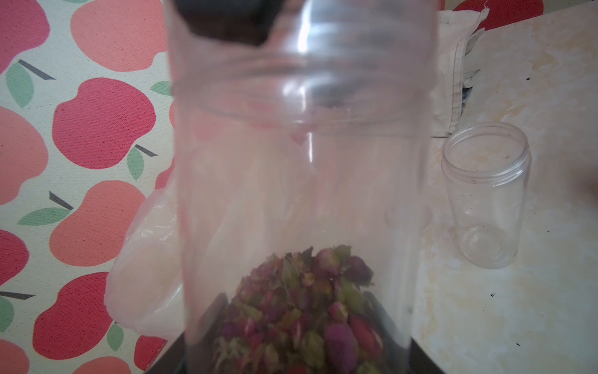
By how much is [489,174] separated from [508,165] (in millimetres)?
12

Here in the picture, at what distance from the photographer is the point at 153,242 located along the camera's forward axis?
27.8cm

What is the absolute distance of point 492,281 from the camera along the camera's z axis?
0.25 meters

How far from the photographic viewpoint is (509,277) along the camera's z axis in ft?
0.79

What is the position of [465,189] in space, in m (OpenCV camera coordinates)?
(0.145, 0.005, 0.178)

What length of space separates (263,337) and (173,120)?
1.756 ft

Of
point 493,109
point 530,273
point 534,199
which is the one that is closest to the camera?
point 530,273

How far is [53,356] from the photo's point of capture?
0.44m

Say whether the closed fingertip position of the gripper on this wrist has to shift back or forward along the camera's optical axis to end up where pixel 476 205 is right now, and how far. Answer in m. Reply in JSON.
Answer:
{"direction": "forward", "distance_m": 0.090}

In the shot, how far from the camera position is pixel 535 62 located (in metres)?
0.37

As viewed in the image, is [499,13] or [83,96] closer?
[83,96]

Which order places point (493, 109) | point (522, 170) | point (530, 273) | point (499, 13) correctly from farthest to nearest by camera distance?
point (499, 13) → point (493, 109) → point (530, 273) → point (522, 170)

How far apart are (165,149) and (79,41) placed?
233 mm

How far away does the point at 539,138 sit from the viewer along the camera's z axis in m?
0.30

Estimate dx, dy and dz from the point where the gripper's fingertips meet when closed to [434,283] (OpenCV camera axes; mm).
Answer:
(186, 74, 182)

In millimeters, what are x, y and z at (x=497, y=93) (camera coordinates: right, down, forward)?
(364, -152, 376)

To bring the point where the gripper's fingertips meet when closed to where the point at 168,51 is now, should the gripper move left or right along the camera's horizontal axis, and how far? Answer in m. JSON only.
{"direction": "left", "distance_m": 0.291}

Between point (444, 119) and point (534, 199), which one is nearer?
point (534, 199)

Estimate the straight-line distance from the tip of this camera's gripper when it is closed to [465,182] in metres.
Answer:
0.17

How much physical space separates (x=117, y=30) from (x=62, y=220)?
1.254 ft

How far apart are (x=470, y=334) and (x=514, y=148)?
0.664 feet

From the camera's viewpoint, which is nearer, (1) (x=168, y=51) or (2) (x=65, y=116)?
(2) (x=65, y=116)

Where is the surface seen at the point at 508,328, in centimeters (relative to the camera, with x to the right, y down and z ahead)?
(22.5, 14.3, 22.0)

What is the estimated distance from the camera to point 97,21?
0.41 m

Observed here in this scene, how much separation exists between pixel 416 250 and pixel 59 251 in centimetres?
67.5

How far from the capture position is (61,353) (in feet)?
1.48

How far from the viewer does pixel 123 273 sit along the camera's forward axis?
0.788 feet
